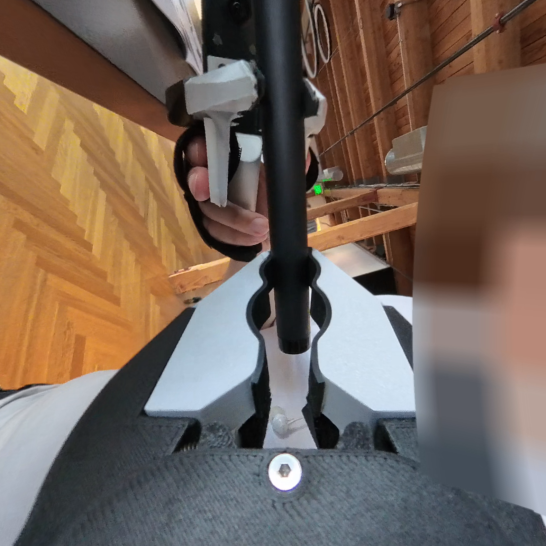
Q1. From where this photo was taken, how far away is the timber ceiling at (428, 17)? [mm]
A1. 3075 mm

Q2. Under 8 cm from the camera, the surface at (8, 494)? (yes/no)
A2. No

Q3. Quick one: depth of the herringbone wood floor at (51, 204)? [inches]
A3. 65.9 in

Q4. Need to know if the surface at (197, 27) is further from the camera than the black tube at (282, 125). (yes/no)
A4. Yes

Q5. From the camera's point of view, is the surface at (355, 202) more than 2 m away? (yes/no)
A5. Yes

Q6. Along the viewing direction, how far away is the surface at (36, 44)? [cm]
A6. 12.1 cm

